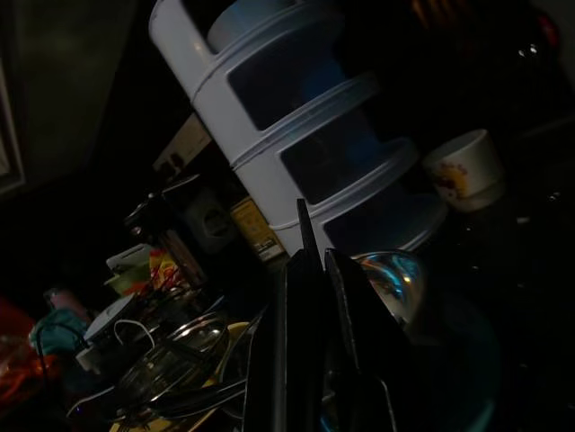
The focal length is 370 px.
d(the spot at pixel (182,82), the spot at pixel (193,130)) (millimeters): 440
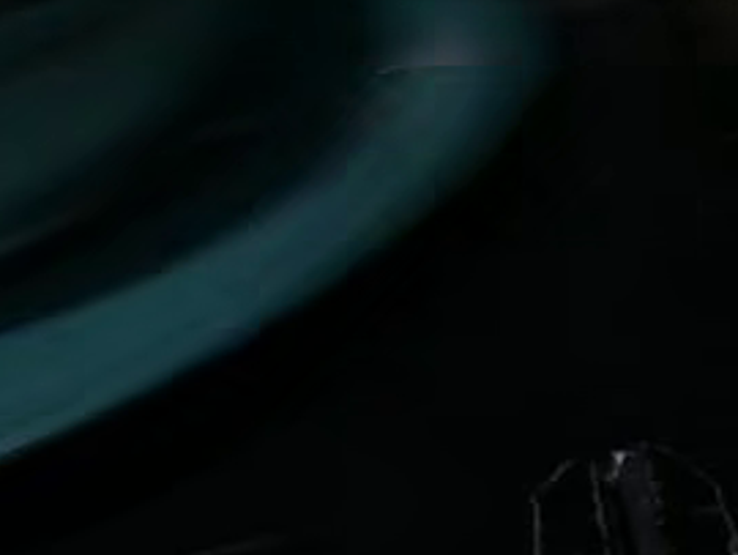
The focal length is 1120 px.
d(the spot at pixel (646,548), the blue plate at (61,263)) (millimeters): 146
